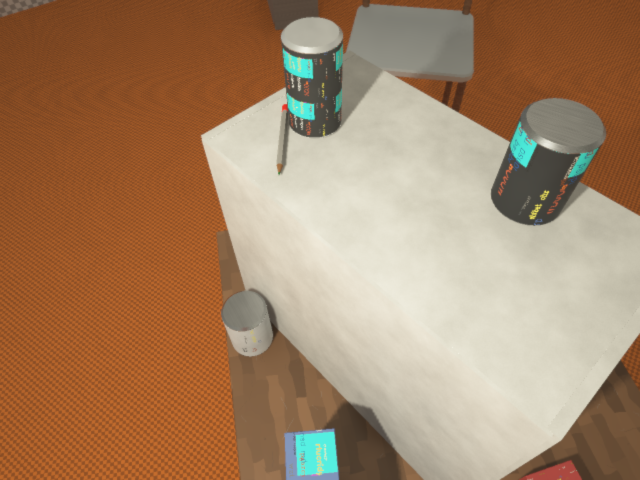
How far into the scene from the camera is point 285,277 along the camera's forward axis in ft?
2.143

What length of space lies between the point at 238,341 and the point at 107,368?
35.42 inches

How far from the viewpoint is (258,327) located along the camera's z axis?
762 mm

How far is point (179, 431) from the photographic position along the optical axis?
136.2 centimetres

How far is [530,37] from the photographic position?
98.70 inches

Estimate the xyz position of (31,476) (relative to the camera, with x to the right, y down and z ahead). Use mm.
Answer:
(-791, 648, 1300)

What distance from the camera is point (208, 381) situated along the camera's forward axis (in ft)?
4.748

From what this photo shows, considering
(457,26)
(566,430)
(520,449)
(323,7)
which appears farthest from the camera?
(323,7)

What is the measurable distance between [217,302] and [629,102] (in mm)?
2041

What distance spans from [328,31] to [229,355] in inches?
22.38

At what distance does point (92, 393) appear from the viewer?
4.701 ft

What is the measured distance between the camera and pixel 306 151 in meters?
0.570

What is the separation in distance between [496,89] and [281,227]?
204.1 centimetres

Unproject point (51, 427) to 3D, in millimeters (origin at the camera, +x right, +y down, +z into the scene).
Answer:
(-779, 544, 1376)

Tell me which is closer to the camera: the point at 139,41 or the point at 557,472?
the point at 557,472

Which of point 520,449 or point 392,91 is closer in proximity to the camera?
point 520,449

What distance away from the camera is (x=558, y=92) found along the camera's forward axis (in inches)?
87.88
